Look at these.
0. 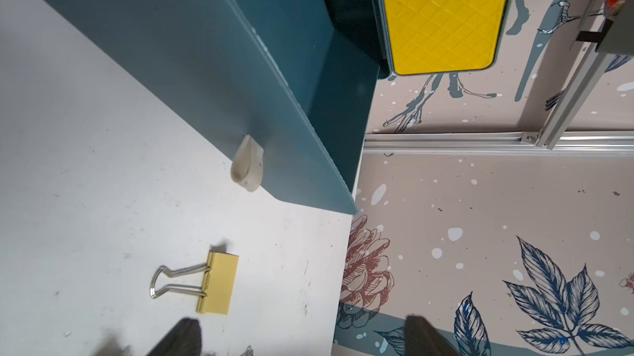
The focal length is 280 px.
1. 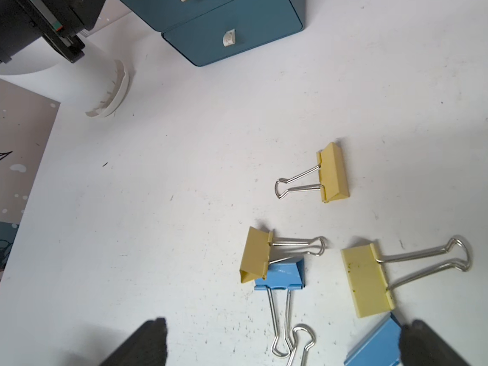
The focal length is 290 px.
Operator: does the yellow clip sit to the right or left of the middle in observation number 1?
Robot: right
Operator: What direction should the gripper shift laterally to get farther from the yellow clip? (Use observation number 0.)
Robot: right
